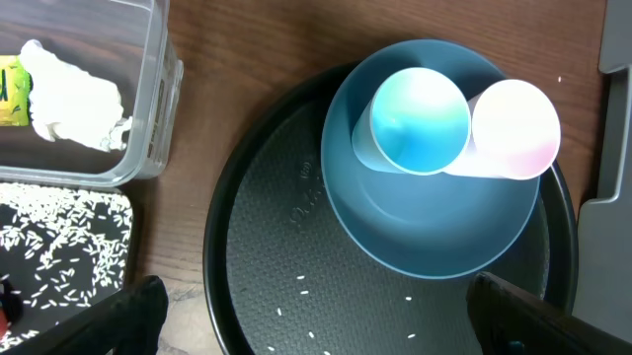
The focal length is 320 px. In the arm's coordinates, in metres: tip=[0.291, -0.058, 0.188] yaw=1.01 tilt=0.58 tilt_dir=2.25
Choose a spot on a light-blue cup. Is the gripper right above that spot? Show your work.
Light-blue cup: pixel (413, 127)
Going straight down, the gripper lands at: (271, 235)
Error right in the picture ≈ 0.114 m
Error up in the picture ≈ 0.093 m
Picture right, in the arm's axes = (cos(yaw), sin(yaw)) = (cos(1.01), sin(1.01)) = (0.532, 0.847)
Picture up, in the arm's axes = (-sin(yaw), cos(yaw)) = (-0.847, 0.532)
Move = error right × picture right + error up × picture up = 0.114 × (0.532, 0.847) + 0.093 × (-0.847, 0.532) = (-0.018, 0.146) m
Goal = tip + move = (0.291, -0.058) + (-0.018, 0.146) = (0.273, 0.088) m
Distance to move = √((-0.018)² + 0.146²) = 0.147 m
Lined up (within 0.02 m)? 0.147 ≥ 0.02, so no
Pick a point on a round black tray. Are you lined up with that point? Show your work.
Round black tray: pixel (371, 311)
Going straight down, the gripper lands at: (271, 235)
Error right in the picture ≈ 0.094 m
Error up in the picture ≈ -0.070 m
Picture right, in the arm's axes = (cos(yaw), sin(yaw)) = (cos(1.01), sin(1.01)) = (0.532, 0.847)
Picture up, in the arm's axes = (-sin(yaw), cos(yaw)) = (-0.847, 0.532)
Move = error right × picture right + error up × picture up = 0.094 × (0.532, 0.847) + (-0.070) × (-0.847, 0.532) = (0.109, 0.042) m
Goal = tip + move = (0.291, -0.058) + (0.109, 0.042) = (0.400, -0.016) m
Distance to move = √(0.109² + 0.042²) = 0.117 m
Lined up (within 0.02 m)? 0.117 ≥ 0.02, so no
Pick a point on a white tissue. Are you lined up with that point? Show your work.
White tissue: pixel (75, 99)
Going straight down, the gripper lands at: (271, 235)
Error right in the picture ≈ -0.149 m
Error up in the picture ≈ 0.105 m
Picture right, in the arm's axes = (cos(yaw), sin(yaw)) = (cos(1.01), sin(1.01)) = (0.532, 0.847)
Picture up, in the arm's axes = (-sin(yaw), cos(yaw)) = (-0.847, 0.532)
Move = error right × picture right + error up × picture up = -0.149 × (0.532, 0.847) + 0.105 × (-0.847, 0.532) = (-0.168, -0.070) m
Goal = tip + move = (0.291, -0.058) + (-0.168, -0.070) = (0.123, -0.128) m
Distance to move = √((-0.168)² + (-0.070)²) = 0.182 m
Lined up (within 0.02 m)? 0.182 ≥ 0.02, so no
